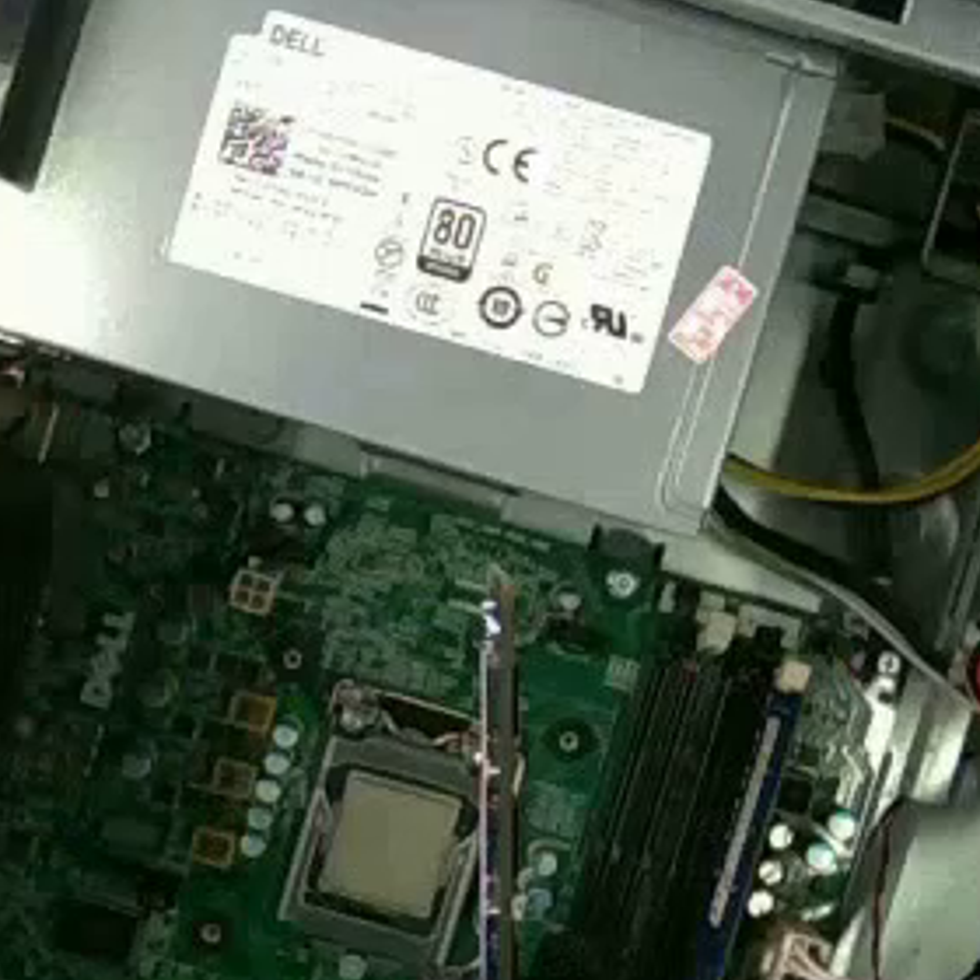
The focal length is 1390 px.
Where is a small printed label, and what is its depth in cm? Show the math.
Pixel: (701, 330)
Edges: (682, 353), (745, 277)
Span in the image = sqrt((745 - 682)^2 + (353 - 277)^2) = 99 px
Physical span: about 1.6 cm
Depth = focal length * physical span / span in the image = 1390 * 1.6 / 99 = 22.5 cm
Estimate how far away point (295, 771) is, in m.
0.355
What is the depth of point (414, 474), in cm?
36.2
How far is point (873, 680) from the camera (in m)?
0.361
